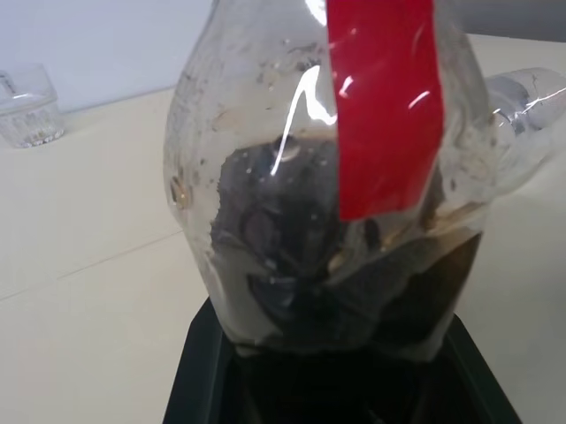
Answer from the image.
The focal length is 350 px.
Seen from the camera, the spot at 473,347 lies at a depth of 67 millimetres.
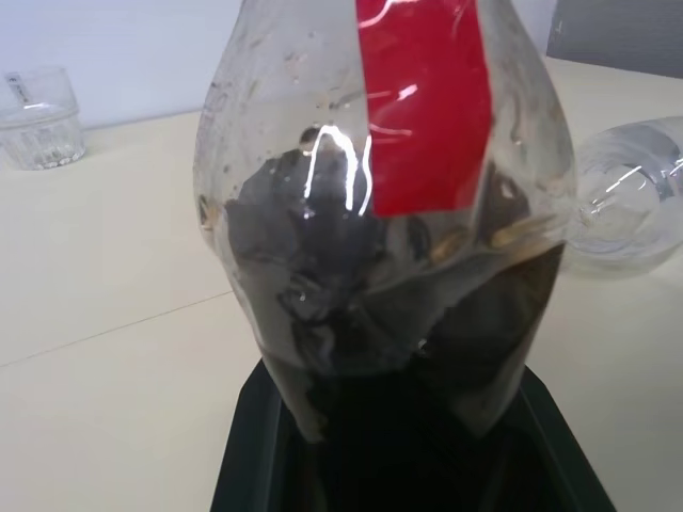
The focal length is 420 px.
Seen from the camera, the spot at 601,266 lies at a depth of 226 millimetres.
